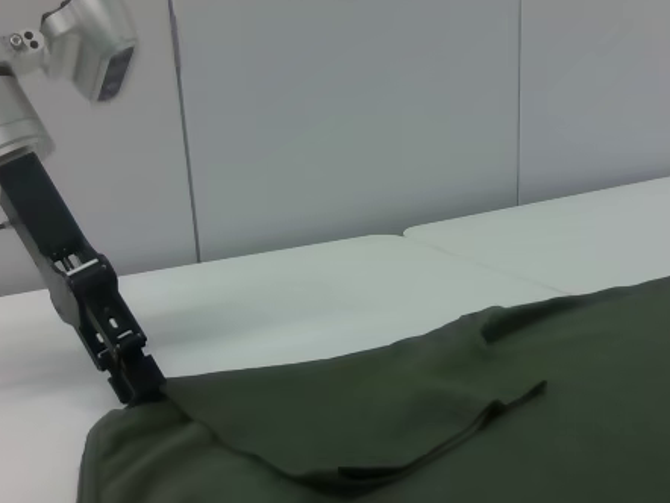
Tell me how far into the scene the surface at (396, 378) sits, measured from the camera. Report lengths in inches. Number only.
22
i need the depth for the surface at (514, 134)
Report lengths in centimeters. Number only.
105
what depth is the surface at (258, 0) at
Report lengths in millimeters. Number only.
880
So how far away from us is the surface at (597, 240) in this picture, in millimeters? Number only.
868
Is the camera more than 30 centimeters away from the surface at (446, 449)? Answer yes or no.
Yes
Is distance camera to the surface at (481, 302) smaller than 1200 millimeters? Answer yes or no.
Yes
